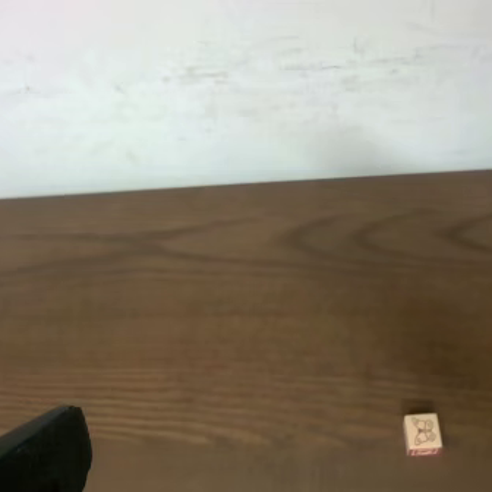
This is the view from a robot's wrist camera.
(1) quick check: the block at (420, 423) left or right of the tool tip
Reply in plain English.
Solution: Horizontally, the block at (420, 423) is offset from the gripper to the right.
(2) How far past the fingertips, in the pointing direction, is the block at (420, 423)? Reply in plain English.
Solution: The block at (420, 423) lies ahead of the gripper tips, along the gripper axis, by 25.6 centimeters.
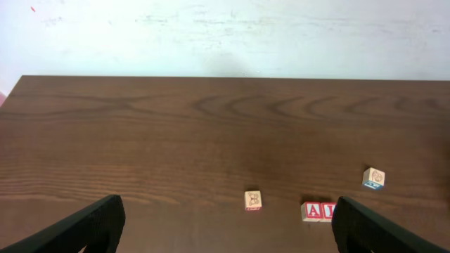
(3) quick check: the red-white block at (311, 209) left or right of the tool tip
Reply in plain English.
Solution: Horizontally, the red-white block at (311, 209) is offset from the gripper to the right.
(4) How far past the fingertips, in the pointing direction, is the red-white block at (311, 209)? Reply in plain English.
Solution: The red-white block at (311, 209) lies ahead of the gripper tips, along the gripper axis, by 24.7 centimeters.
